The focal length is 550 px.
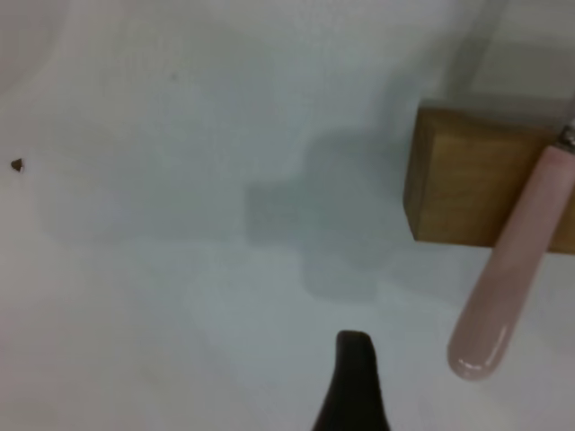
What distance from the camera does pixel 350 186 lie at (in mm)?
186

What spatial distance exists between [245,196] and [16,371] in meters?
0.13

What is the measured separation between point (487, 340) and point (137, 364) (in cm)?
14.0

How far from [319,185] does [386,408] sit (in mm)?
96

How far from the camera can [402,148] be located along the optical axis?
0.18 meters

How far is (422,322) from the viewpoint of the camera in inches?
7.98

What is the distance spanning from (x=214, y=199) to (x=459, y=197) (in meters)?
0.08

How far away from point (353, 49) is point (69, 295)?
13.9 centimetres

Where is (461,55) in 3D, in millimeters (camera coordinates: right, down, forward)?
(53, -49, 165)

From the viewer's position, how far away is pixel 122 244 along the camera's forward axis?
0.20m

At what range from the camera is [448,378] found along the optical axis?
0.21 meters

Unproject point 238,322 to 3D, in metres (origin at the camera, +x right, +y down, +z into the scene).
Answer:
(-0.017, 0.040, 0.210)

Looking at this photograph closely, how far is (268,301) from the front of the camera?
205 millimetres

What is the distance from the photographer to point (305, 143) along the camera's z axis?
0.598 feet

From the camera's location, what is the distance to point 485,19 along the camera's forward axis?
0.530ft

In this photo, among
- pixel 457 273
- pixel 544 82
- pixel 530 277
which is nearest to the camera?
pixel 530 277

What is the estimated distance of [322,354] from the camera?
21.2 cm

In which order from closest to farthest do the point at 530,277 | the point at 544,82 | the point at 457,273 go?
the point at 530,277
the point at 544,82
the point at 457,273

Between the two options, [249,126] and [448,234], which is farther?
[249,126]

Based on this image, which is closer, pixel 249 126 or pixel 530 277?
pixel 530 277

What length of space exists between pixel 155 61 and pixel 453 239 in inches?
4.24

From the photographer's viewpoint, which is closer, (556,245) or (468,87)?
(556,245)

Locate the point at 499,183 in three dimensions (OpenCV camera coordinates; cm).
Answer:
(5.7, -1.0, 14.6)
